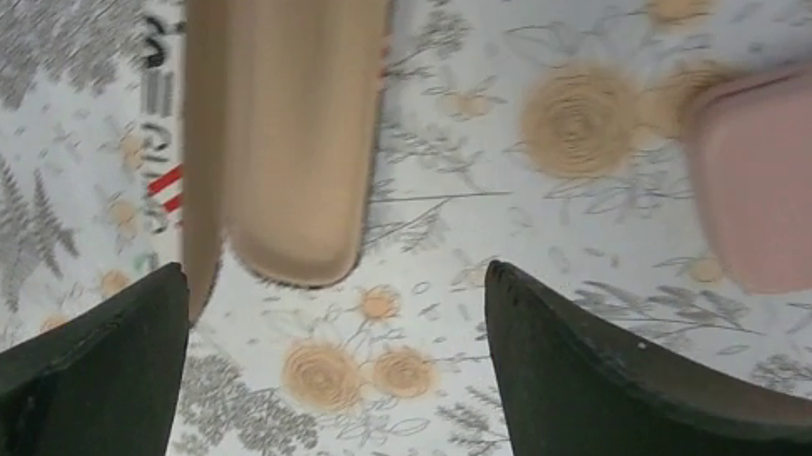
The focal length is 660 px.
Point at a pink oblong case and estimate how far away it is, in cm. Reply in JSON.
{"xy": [777, 156], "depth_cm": 20.8}
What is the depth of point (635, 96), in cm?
24.0
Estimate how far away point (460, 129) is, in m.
0.262
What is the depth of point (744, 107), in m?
0.209
